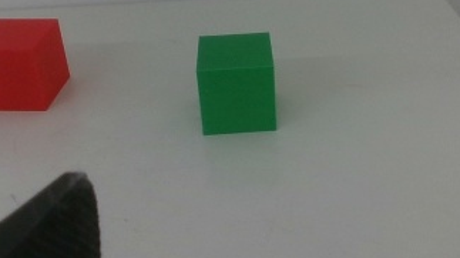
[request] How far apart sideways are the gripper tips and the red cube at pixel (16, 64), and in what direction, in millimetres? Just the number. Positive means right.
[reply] -183
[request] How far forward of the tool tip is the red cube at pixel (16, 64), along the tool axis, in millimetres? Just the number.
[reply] 328
